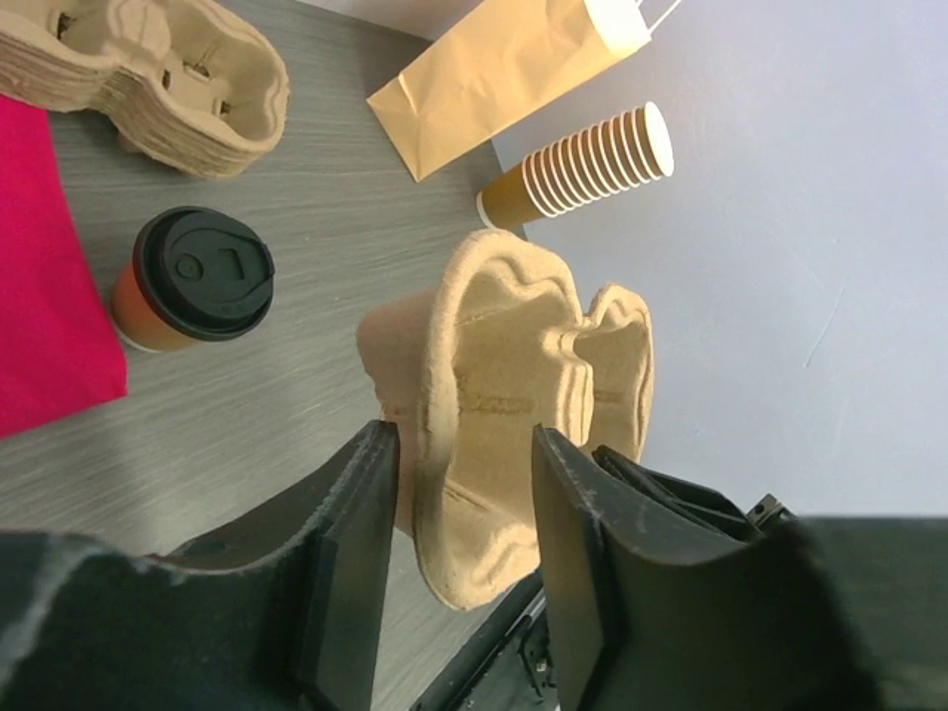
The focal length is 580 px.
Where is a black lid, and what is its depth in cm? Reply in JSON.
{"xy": [202, 262], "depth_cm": 35.7}
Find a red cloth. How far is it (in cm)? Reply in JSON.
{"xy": [61, 348], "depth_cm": 35.4}
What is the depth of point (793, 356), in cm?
78.6
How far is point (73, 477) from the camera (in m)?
0.363
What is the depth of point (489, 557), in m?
0.165
